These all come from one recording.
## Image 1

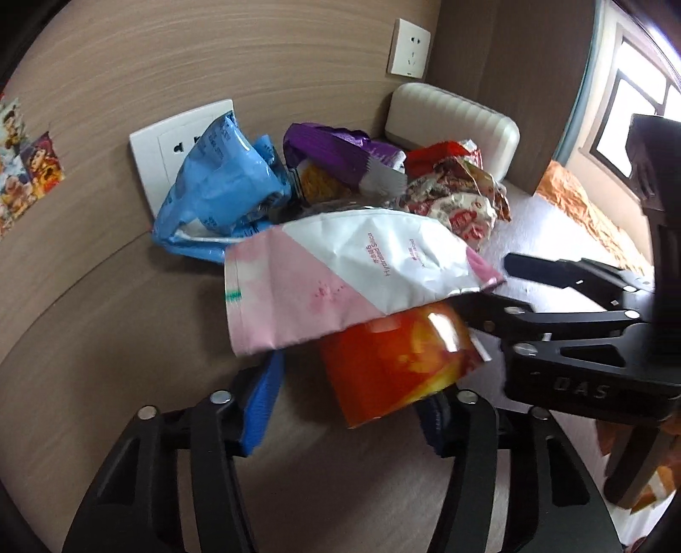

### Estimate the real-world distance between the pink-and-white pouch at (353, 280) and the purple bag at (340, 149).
7.0 cm

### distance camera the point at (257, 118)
18.6 cm

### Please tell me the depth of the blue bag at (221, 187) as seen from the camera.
11.6 cm

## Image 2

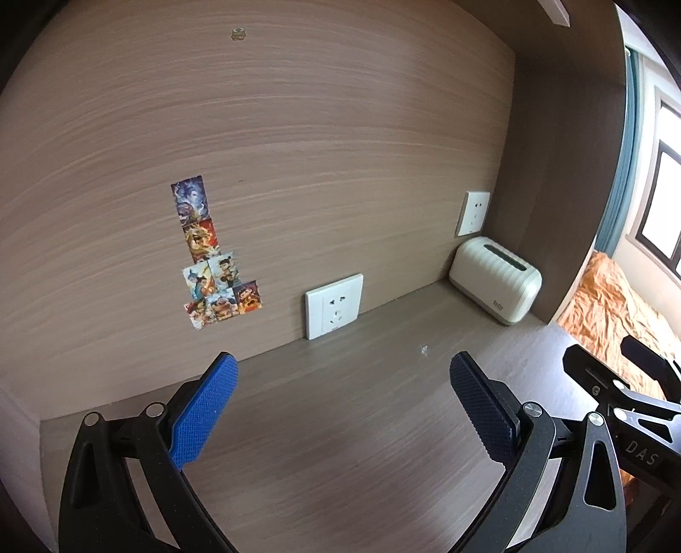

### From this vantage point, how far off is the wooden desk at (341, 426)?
26.7 cm

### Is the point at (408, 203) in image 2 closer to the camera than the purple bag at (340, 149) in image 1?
No

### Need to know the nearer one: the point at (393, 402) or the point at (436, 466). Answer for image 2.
The point at (436, 466)

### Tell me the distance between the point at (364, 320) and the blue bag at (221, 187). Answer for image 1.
9.6 cm

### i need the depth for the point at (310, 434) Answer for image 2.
25.6 cm

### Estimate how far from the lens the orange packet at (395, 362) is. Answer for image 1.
8.7 cm

